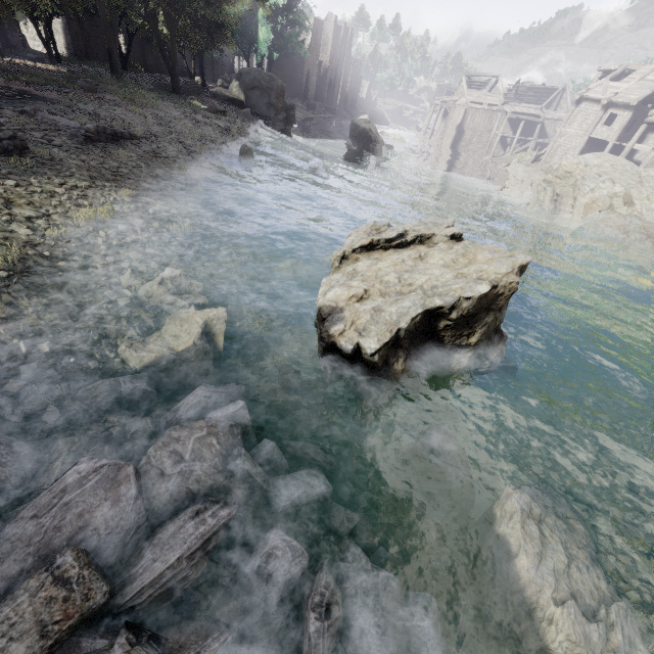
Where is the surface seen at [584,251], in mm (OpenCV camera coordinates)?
(11961, -3496, 15219)

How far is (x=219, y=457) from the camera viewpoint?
314 centimetres

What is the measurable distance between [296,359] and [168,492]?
3.13 metres

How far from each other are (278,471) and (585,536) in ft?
12.4

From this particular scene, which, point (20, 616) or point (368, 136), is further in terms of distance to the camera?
point (368, 136)

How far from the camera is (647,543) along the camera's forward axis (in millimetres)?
4246

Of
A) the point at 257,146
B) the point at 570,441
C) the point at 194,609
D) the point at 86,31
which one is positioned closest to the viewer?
the point at 194,609

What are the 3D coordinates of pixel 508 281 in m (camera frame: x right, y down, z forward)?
(2.36, -0.59, 4.26)

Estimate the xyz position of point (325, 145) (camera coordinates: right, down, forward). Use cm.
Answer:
(-15, -1764, 3180)

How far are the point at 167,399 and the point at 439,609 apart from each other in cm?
388

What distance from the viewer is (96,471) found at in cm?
274

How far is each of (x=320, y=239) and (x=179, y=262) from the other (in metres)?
4.92

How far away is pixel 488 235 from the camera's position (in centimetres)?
1556

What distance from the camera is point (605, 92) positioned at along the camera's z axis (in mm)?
29641

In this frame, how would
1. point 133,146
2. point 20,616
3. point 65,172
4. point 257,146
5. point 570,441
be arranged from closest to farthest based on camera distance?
1. point 20,616
2. point 570,441
3. point 65,172
4. point 133,146
5. point 257,146

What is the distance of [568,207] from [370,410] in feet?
76.4

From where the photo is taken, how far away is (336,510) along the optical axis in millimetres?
3711

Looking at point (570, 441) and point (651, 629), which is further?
point (570, 441)

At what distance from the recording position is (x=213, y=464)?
3076 millimetres

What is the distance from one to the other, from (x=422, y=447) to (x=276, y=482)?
6.27ft

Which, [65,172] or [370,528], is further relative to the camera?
[65,172]

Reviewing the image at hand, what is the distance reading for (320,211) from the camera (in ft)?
41.5

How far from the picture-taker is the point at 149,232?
6703mm
